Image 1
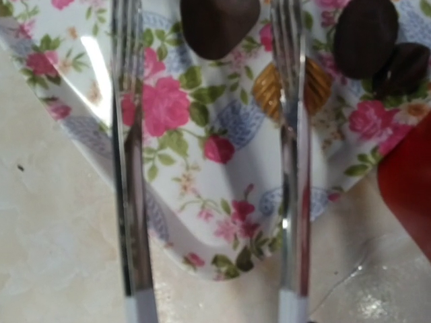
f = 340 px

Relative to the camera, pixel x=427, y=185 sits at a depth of 97 mm.
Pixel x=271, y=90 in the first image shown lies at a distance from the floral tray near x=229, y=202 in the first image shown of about 51 mm.
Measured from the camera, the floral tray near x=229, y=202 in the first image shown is 147 mm away.
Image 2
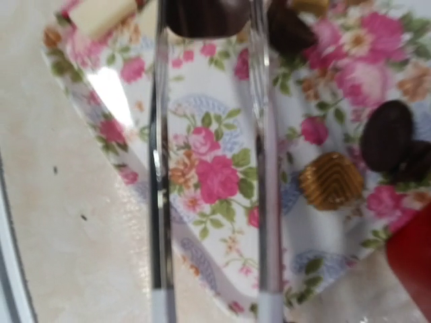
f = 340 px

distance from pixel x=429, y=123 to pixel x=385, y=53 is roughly 46 mm
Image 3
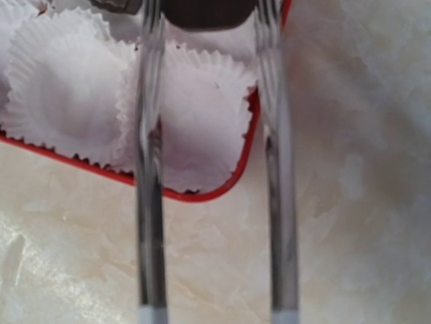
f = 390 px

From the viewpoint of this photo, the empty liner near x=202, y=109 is 201 mm away.
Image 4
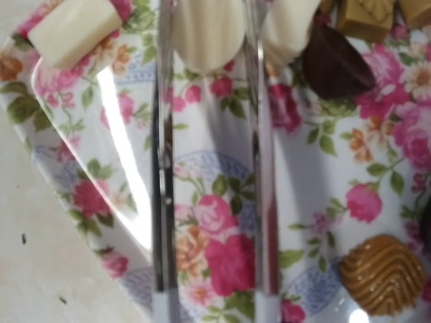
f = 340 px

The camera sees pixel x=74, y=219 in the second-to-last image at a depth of 205 mm.
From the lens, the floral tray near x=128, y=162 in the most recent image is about 140 mm away.
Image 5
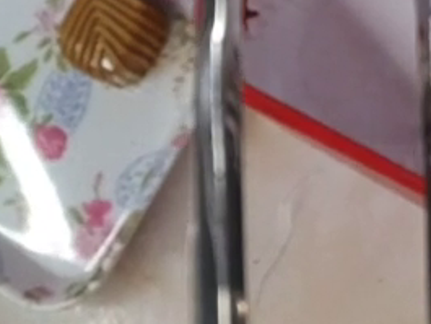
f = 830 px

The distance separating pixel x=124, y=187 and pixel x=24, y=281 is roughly 41 mm.
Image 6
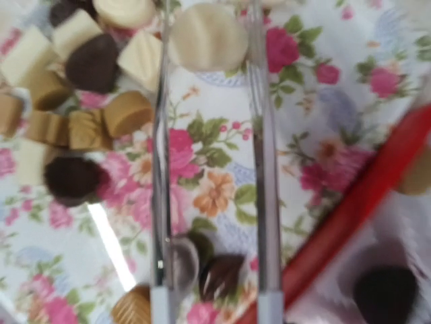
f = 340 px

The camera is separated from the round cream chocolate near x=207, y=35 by 136 mm.
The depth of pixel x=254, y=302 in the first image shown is 150 mm.
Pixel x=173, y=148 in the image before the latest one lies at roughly 237 mm from the camera.
